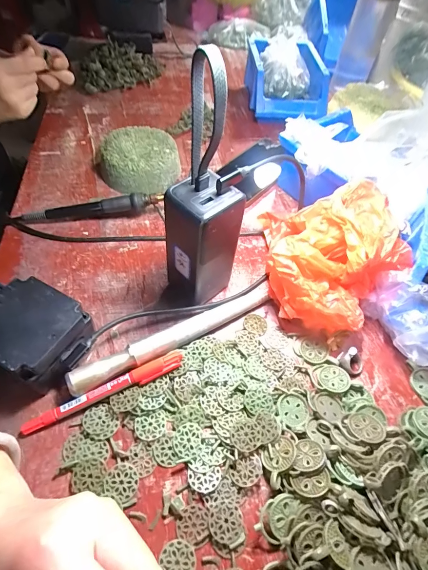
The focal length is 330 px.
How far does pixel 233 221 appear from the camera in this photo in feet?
0.95

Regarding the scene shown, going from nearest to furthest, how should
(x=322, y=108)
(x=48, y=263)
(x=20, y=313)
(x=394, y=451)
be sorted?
(x=394, y=451) < (x=20, y=313) < (x=48, y=263) < (x=322, y=108)

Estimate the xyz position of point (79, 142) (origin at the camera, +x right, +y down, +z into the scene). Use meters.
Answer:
(-0.212, -0.225, 0.527)

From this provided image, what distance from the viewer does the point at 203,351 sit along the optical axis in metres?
0.32

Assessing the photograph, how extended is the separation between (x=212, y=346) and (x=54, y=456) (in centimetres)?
16.0

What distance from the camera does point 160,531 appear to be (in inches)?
9.62

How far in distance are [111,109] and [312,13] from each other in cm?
55.3

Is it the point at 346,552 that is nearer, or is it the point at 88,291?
the point at 346,552

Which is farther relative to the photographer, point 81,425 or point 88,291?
point 88,291

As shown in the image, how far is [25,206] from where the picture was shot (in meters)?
0.43

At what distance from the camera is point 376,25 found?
657 millimetres

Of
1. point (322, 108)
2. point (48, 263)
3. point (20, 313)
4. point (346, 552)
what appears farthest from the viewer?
point (322, 108)

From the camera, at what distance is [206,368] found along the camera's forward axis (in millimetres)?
312

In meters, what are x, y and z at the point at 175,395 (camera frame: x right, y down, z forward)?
(-0.034, 0.099, 0.297)

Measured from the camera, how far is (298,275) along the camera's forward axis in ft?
1.03

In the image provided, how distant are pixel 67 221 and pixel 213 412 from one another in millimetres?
296

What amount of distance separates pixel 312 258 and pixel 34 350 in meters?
0.26

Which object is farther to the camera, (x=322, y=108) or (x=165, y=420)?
(x=322, y=108)

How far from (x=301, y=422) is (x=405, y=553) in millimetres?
106

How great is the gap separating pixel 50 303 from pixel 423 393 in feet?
1.18

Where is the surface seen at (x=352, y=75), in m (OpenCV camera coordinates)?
(0.302, -0.458, 0.729)

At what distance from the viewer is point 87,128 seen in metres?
0.56

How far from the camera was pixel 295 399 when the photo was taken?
30.4 cm
